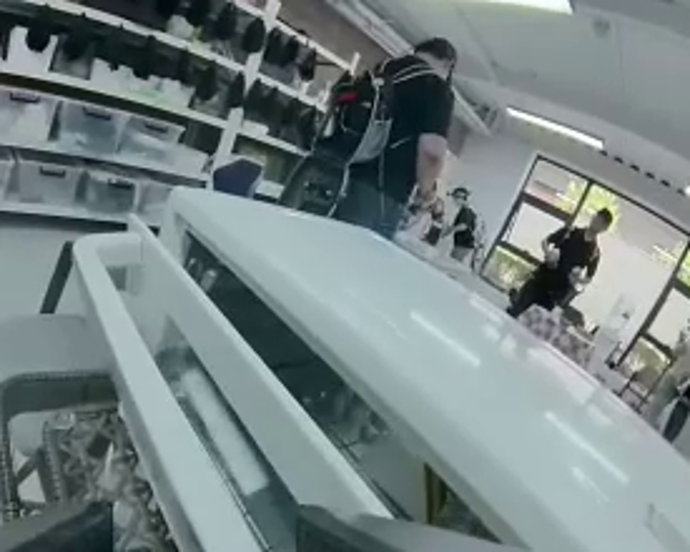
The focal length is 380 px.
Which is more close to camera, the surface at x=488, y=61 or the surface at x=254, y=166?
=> the surface at x=254, y=166
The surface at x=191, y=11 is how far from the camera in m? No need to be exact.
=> 2.2 m
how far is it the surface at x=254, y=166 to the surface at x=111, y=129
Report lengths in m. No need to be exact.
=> 1.0 m
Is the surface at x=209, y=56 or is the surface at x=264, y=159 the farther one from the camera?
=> the surface at x=264, y=159
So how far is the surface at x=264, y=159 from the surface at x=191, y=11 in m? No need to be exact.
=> 1.4 m
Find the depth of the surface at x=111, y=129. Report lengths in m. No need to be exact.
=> 2.1 m
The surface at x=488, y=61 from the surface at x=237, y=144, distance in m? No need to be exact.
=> 3.2 m
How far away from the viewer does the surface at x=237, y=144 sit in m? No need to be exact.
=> 3.0 m
